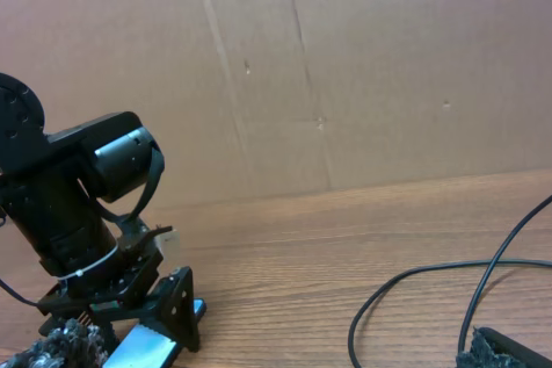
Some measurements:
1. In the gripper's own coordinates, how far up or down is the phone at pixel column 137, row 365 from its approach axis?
Moving 22.5 cm down aligns it.
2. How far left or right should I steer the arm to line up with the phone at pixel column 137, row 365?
Roughly 15.0 cm left for the phone at pixel column 137, row 365.
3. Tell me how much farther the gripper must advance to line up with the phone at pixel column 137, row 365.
Close to 20.0 cm.
